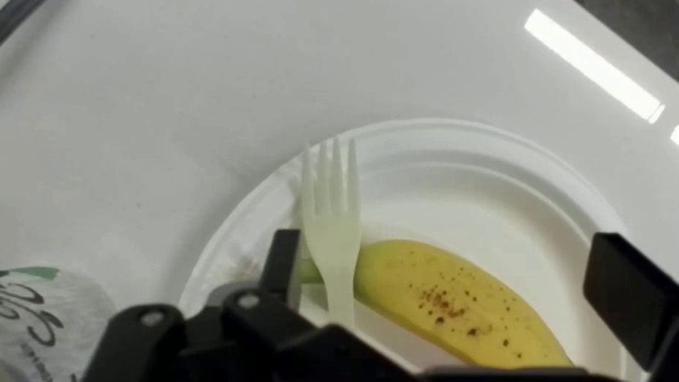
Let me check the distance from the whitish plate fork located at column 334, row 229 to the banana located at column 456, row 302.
Looks like 6.1 cm.
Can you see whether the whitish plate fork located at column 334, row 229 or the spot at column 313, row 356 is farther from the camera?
I'd go with the whitish plate fork located at column 334, row 229.
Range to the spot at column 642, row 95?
Its depth is about 26.7 cm.
